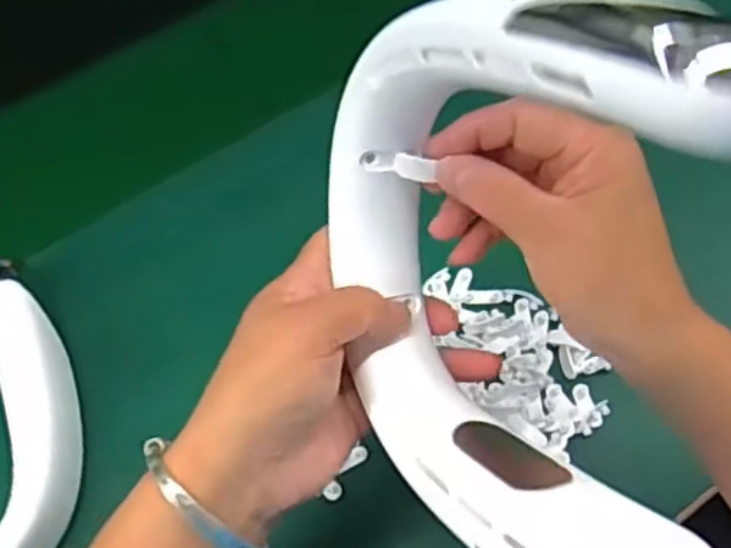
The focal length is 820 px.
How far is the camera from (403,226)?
0.360m

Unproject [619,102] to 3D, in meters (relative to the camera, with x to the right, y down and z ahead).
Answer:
(0.064, -0.042, 0.199)

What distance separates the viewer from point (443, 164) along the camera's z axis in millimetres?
340

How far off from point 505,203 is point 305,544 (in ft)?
0.838

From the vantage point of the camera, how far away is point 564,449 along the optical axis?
47.2 centimetres

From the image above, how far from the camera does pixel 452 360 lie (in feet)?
1.207

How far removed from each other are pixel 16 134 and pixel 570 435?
18.09 inches

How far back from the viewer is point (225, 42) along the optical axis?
0.706m

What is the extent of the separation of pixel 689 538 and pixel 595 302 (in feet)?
0.354

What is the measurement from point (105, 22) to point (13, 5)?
9.9 centimetres

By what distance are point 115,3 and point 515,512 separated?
0.939 meters

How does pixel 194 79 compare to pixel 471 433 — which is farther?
pixel 194 79

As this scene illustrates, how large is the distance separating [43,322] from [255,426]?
0.254 meters

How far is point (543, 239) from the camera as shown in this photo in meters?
0.327

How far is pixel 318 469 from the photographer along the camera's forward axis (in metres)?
0.337

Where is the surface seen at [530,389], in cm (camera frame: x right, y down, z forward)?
(10.3, 7.1, 49.1)

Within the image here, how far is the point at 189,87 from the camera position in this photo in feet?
2.306

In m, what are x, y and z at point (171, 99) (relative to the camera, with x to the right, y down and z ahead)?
(-0.151, -0.140, 0.701)

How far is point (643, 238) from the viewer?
1.039 ft
